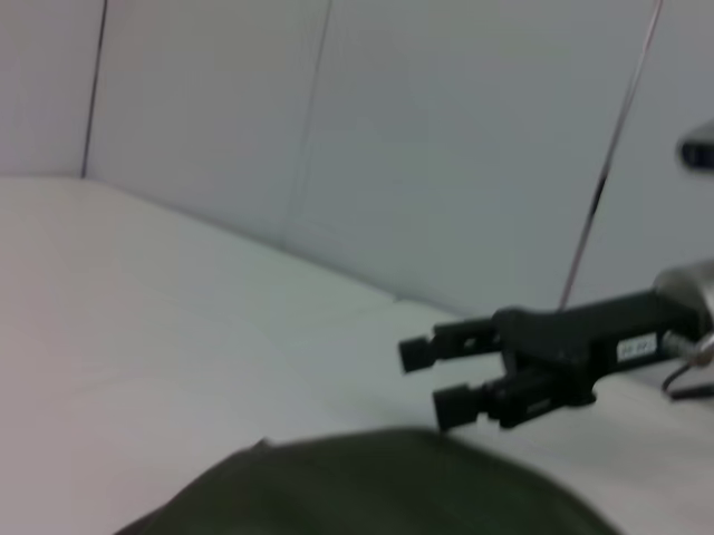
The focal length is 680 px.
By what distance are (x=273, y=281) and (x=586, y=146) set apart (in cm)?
34.4

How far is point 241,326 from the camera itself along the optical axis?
0.568 metres

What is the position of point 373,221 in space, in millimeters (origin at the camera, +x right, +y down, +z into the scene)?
(28, -59, 807)

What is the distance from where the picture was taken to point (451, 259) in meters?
0.766

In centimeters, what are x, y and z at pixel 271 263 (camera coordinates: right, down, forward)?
(-8.9, -0.8, 77.7)

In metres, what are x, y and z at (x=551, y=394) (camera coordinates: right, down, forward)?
(0.113, 0.069, 0.383)

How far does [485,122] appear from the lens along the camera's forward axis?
0.725 metres

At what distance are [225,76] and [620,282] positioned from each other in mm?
540

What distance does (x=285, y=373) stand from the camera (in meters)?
0.496

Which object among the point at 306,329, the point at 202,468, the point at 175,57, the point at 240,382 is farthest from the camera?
the point at 175,57

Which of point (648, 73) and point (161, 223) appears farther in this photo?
point (161, 223)

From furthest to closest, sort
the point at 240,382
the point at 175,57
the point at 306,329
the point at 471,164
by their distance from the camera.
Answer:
the point at 175,57 > the point at 471,164 > the point at 306,329 > the point at 240,382

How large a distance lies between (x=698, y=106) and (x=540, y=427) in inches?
13.58

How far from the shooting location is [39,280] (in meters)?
0.568

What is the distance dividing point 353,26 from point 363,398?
0.478m

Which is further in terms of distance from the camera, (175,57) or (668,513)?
(175,57)

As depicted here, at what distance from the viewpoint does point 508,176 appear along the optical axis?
72.1 cm

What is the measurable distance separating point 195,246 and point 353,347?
0.280m

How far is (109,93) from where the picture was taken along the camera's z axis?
976 millimetres

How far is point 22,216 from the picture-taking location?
736mm

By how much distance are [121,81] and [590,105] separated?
2.092ft

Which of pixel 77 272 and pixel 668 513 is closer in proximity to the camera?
pixel 668 513

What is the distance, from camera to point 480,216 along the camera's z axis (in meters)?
0.742
